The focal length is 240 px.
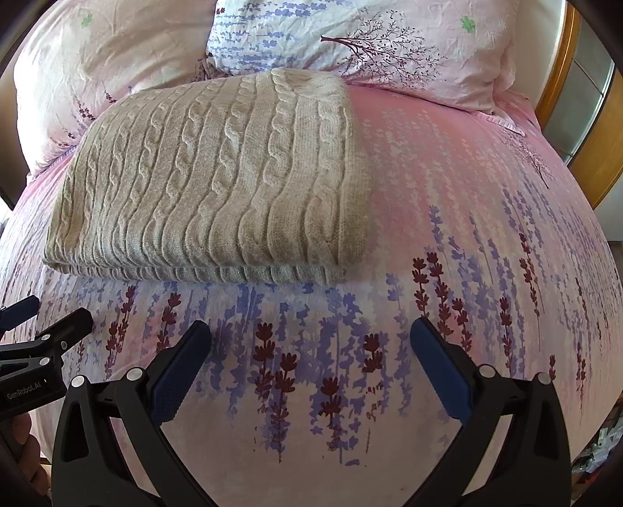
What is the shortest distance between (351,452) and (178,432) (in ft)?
0.29

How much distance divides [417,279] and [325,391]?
81 millimetres

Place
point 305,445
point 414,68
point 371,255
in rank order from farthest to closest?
point 414,68 → point 371,255 → point 305,445

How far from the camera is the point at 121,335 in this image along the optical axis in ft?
0.35

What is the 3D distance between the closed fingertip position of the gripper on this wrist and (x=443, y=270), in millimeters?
85

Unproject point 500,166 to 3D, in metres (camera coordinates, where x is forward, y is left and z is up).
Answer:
(0.195, -0.214, 0.096)

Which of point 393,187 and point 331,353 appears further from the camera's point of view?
point 393,187

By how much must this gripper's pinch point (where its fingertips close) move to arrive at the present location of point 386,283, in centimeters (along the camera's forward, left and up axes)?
(0.1, -4.1, 1.9)

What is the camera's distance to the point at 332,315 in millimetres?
119

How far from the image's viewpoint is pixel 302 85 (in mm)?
155

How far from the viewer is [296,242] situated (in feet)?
0.33

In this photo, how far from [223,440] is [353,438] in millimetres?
64

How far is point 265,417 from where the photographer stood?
9.3 centimetres

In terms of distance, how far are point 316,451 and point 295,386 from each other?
36 mm

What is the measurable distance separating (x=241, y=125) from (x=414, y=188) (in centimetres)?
13.2

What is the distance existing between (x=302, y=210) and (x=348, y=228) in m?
0.02

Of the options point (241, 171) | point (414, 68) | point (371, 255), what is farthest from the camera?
point (414, 68)

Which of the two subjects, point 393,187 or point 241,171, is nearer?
point 241,171

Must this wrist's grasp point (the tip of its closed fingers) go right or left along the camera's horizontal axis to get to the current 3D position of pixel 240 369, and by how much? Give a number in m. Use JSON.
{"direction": "left", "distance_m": 0.036}

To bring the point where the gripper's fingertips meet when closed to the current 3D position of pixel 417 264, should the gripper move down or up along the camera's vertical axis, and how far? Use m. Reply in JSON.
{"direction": "up", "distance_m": 0.029}

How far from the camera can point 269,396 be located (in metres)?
0.10

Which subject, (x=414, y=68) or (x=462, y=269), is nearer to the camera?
(x=462, y=269)

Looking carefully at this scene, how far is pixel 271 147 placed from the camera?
4.81 inches

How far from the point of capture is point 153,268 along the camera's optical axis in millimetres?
113

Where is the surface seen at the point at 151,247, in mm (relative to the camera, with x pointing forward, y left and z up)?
(99, 78, 2)

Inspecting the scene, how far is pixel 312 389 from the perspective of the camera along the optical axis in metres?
0.10

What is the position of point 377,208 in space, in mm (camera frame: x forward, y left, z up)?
(157, -45, 29)
